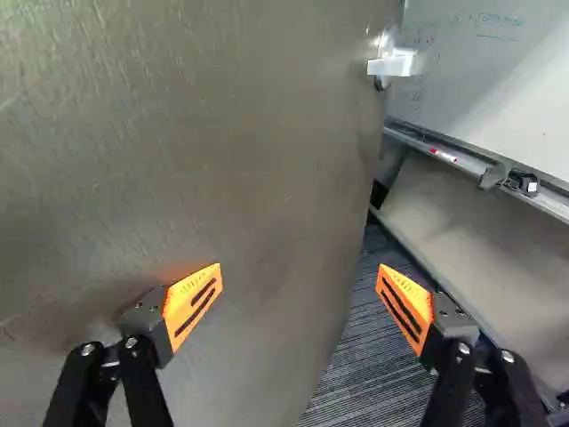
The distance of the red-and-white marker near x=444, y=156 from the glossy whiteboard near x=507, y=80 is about 27 centimetres.
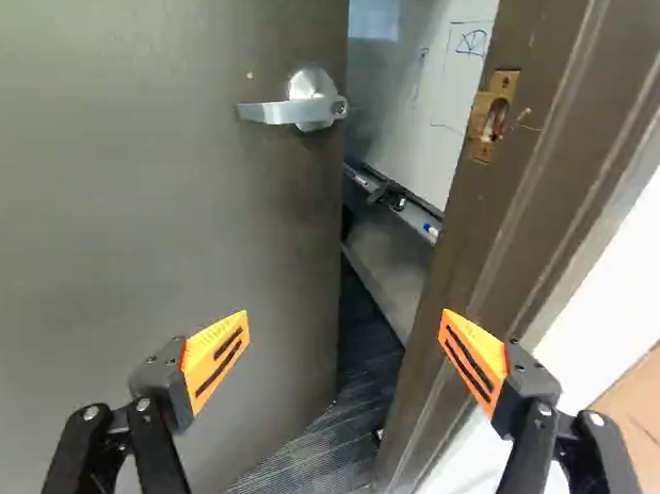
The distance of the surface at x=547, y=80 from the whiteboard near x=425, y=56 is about 69 centimetres.
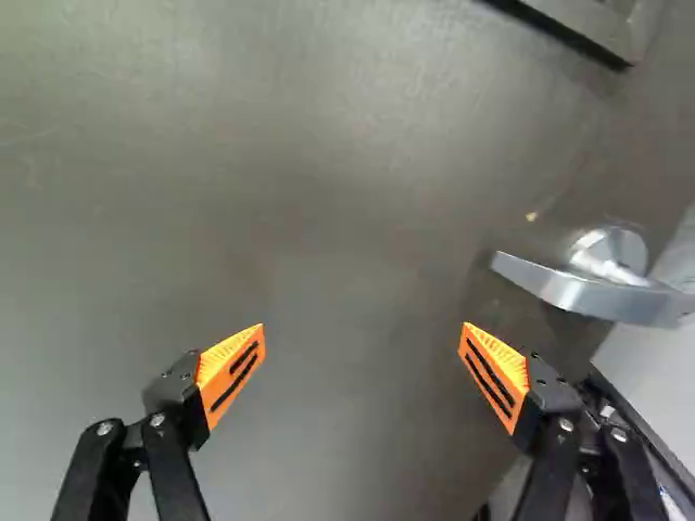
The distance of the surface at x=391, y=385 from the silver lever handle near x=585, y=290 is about 18 centimetres.
